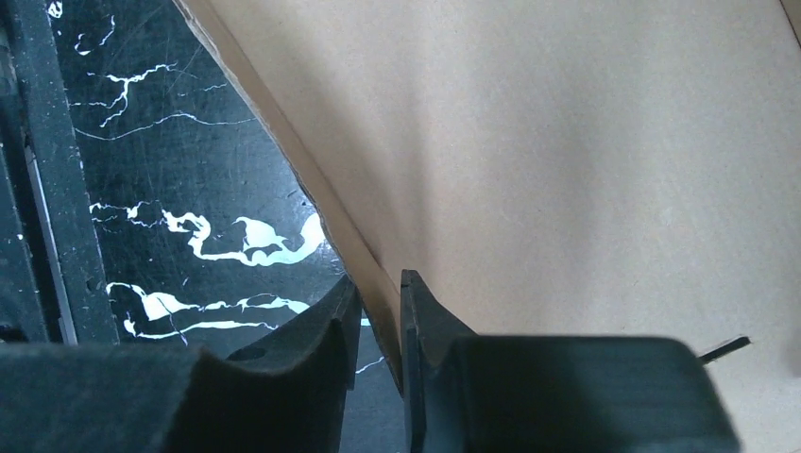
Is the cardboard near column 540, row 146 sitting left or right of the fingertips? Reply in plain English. The cardboard near column 540, row 146 is positioned to the gripper's right.
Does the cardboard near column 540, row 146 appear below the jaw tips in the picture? No.
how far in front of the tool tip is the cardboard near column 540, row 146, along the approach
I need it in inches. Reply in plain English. The forward distance from the fingertips along the gripper's pointing direction to the cardboard near column 540, row 146 is 2.1 in.
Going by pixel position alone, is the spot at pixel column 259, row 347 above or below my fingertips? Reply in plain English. The spot at pixel column 259, row 347 appears below the fingertips in the photo.
